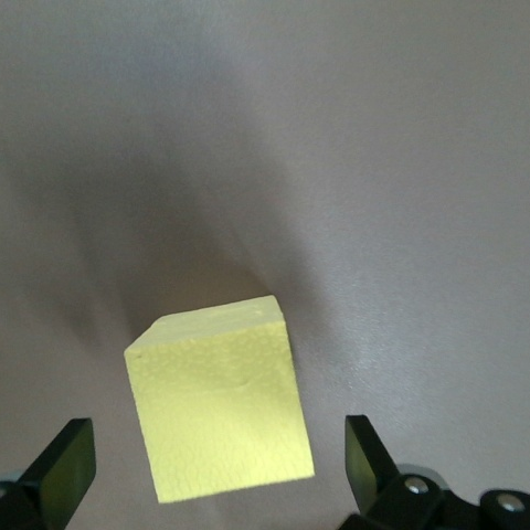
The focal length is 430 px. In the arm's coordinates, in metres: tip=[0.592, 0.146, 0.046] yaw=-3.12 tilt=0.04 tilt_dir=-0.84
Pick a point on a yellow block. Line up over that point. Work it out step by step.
Yellow block: at (210, 370)
Where the gripper would land: (220, 422)
Gap right in the image ≈ -0.001 m
Gap up in the image ≈ 0.026 m
Image right, in the arm's axes = (cos(yaw), sin(yaw)) = (cos(-3.12), sin(-3.12)) = (-1.000, -0.022)
Image up, in the arm's axes = (-sin(yaw), cos(yaw)) = (0.022, -1.000)
Move = gap right * image right + gap up * image up = -0.001 * (-1.000, -0.022) + 0.026 * (0.022, -1.000) = (0.002, -0.026) m
New position = tip + move = (0.592, 0.146) + (0.002, -0.026) = (0.594, 0.120) m
Distance to move = sqrt(0.002^2 + (-0.026)^2) = 0.026 m
Lined up already (within 0.02 m)? 0.026 >= 0.02, so no
